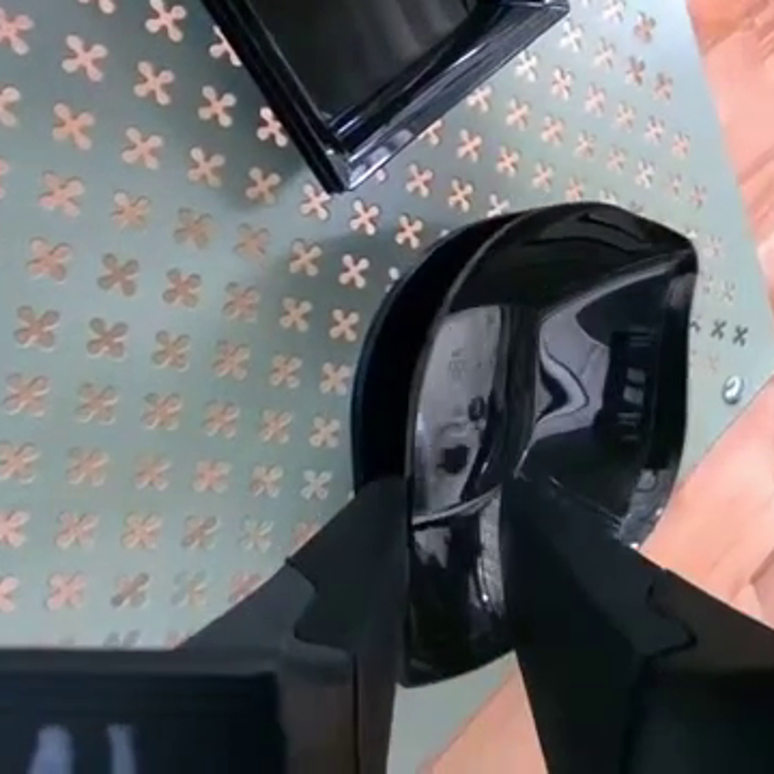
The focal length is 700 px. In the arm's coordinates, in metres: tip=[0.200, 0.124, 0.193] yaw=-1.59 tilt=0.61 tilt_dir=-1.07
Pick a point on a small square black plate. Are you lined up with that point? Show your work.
Small square black plate: at (362, 65)
Going straight down, the gripper lands at: (340, 472)
Error right in the image ≈ -0.002 m
Error up in the image ≈ 0.078 m
Image right, in the arm's axes = (cos(yaw), sin(yaw)) = (cos(-1.59), sin(-1.59)) = (-0.019, -1.000)
Image up, in the arm's axes = (-sin(yaw), cos(yaw)) = (1.000, -0.019)
Move = error right * image right + error up * image up = -0.002 * (-0.019, -1.000) + 0.078 * (1.000, -0.019) = (0.078, 0.001) m
Target = tip + move = (0.200, 0.124) + (0.078, 0.001) = (0.278, 0.125) m
Length of the move = sqrt(0.078^2 + 0.001^2) = 0.078 m
Lined up (within 0.02 m)? 0.078 >= 0.02, so no
